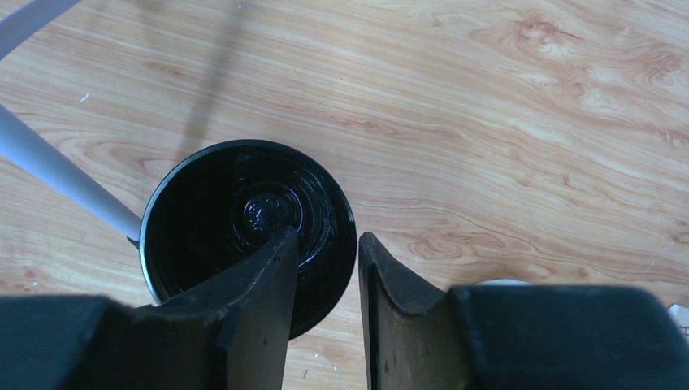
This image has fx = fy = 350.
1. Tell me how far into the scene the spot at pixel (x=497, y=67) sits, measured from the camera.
279 millimetres
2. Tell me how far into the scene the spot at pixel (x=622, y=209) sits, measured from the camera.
303 millimetres
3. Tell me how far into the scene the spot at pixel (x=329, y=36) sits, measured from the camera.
260 millimetres
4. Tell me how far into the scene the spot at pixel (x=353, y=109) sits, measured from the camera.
266 millimetres
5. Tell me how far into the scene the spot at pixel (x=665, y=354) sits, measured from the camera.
31 millimetres
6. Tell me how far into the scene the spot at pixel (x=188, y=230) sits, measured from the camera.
161 millimetres
